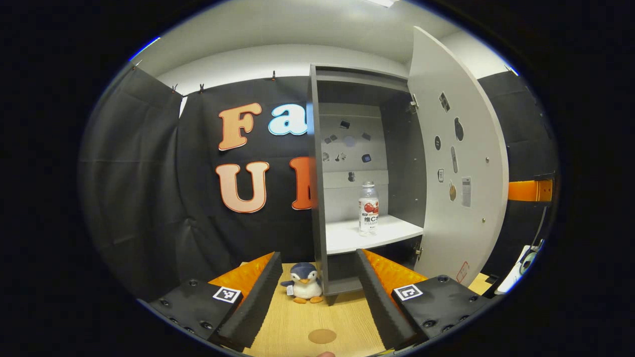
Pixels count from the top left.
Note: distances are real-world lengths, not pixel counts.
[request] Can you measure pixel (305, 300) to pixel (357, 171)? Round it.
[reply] About 26 in.
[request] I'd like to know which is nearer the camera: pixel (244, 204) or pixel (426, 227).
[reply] Pixel (426, 227).
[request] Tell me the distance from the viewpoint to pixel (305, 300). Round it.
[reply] About 18 in.
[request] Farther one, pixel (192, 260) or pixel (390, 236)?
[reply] Pixel (192, 260).
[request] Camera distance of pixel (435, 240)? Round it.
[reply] About 14 in.
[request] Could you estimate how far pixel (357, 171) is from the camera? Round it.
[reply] About 27 in.
